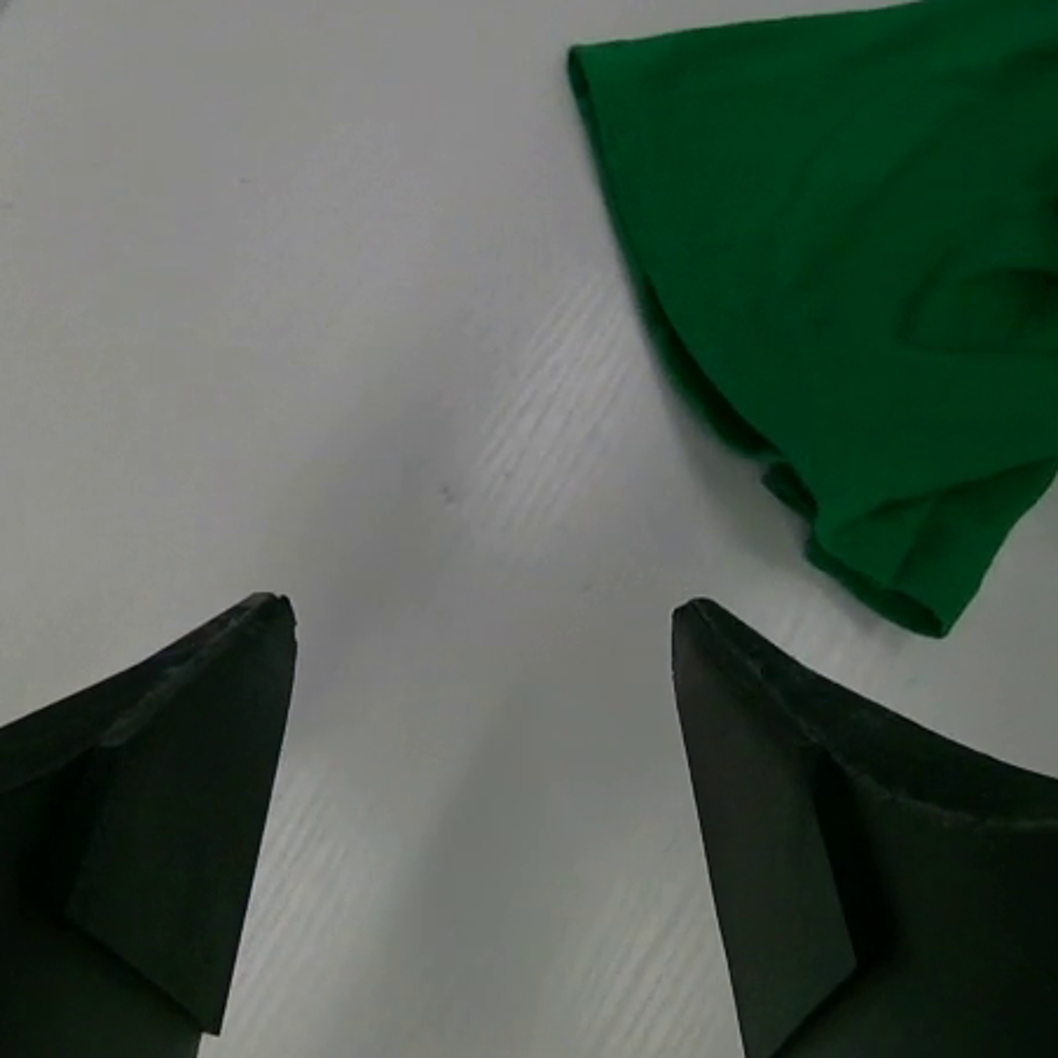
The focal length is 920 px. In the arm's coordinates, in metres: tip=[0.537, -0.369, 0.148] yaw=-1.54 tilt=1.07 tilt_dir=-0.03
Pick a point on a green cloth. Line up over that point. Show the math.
Green cloth: at (874, 286)
Spot straight below the gripper: (458, 638)
Offset right in the picture ~ 0.130 m
Offset up in the picture ~ 0.108 m
Picture right, in the arm's axes = (cos(yaw), sin(yaw)) = (cos(-1.54), sin(-1.54)) = (0.031, -1.000)
Picture up, in the arm's axes = (-sin(yaw), cos(yaw)) = (1.000, 0.031)
Move = offset right * picture right + offset up * picture up = 0.130 * (0.031, -1.000) + 0.108 * (1.000, 0.031) = (0.112, -0.127) m
Goal = tip + move = (0.537, -0.369) + (0.112, -0.127) = (0.649, -0.496) m
Length of the move = sqrt(0.112**2 + (-0.127)**2) = 0.169 m
Lined up before moving (within 0.02 m)? 0.169 >= 0.02, so no
